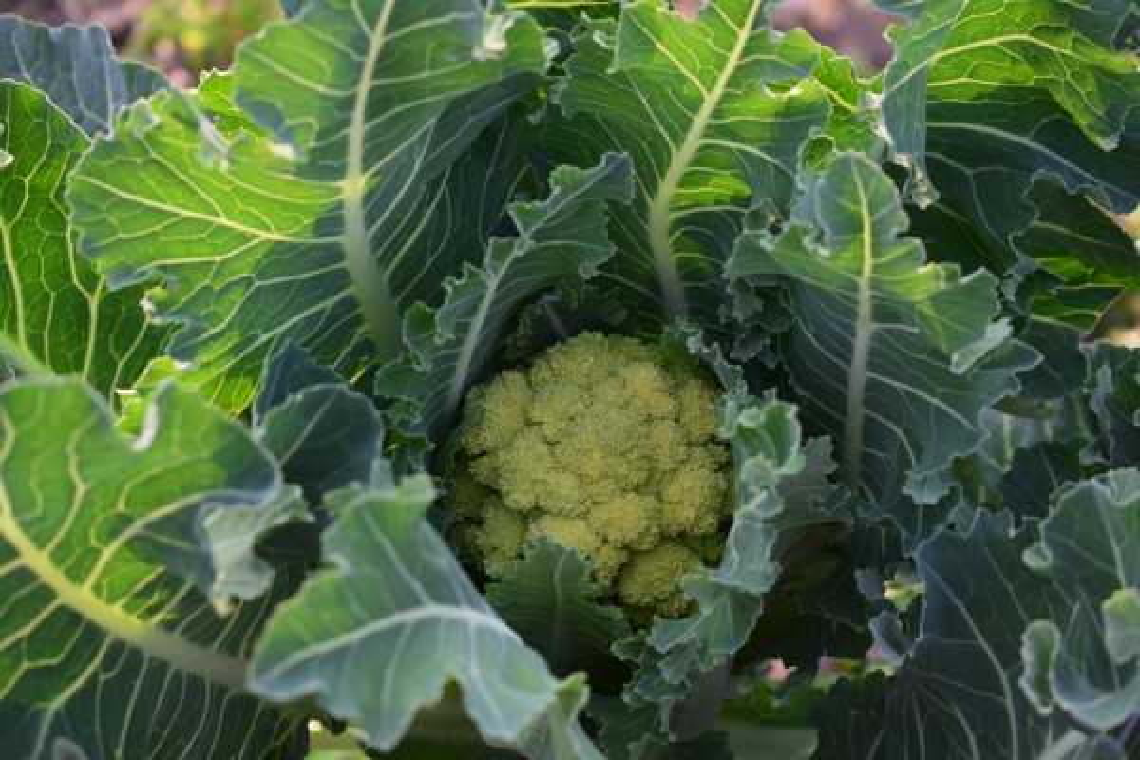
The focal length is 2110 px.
Determine the physical width of the broccoli crown near [599, 466]. A rough figure will do. 5 inches
How far is it from the broccoli crown near [599, 466] over to the large green leaf near [738, 572]? A rough figure will do. 6 inches
Please tell me the depth of the outer leaf near [886, 333] as seen from the camera. A rough figure will do. 38 inches
